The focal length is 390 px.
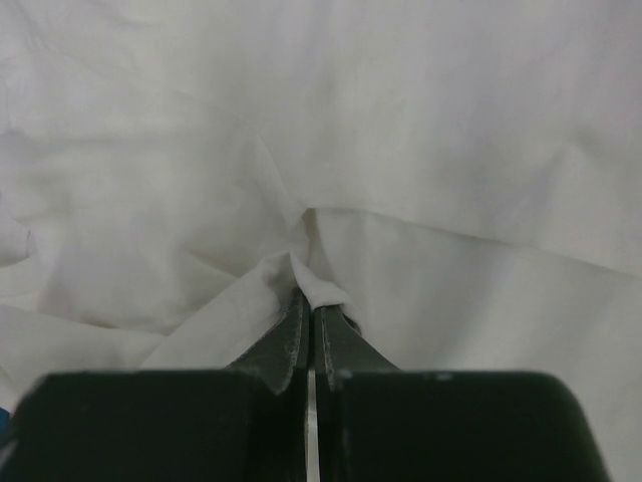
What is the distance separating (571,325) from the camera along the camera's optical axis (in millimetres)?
120

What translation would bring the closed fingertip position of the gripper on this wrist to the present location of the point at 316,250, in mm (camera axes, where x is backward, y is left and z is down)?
(-6, -1, -17)

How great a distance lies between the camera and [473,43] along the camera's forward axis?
0.121 meters

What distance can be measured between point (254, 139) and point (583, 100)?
114 millimetres

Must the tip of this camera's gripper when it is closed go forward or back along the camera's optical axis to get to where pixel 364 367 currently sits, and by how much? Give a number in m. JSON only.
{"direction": "back", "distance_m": 0.071}

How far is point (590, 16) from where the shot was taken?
0.355 ft

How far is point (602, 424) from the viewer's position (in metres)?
0.120

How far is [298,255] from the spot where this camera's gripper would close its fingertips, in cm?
1.8

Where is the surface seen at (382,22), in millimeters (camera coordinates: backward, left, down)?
(-133, -22, -75)

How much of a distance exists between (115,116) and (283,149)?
0.316ft

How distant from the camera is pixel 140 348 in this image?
0.592 ft

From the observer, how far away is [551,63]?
4.47 inches

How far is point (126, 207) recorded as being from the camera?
0.195 meters

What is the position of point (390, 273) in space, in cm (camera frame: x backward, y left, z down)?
(-14.5, -2.6, 1.2)

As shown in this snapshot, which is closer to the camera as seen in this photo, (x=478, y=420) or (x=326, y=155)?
(x=478, y=420)

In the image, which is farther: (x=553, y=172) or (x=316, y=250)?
(x=316, y=250)

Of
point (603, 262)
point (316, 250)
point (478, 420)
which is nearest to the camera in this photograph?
point (478, 420)

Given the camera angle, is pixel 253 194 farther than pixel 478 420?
Yes

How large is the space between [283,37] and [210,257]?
0.096 metres

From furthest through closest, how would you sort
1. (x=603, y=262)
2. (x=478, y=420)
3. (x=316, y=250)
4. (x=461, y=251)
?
(x=316, y=250) → (x=461, y=251) → (x=603, y=262) → (x=478, y=420)

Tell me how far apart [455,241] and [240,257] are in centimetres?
8.9

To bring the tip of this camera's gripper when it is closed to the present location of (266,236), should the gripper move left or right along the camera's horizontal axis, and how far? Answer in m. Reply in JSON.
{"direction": "left", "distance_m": 0.020}

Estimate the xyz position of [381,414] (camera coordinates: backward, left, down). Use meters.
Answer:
(-0.031, -0.005, 0.014)

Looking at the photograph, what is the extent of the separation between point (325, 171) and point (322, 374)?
0.301 feet

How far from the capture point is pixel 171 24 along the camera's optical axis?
0.560ft

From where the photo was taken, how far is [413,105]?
0.132 metres

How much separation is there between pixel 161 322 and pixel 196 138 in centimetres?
8.8
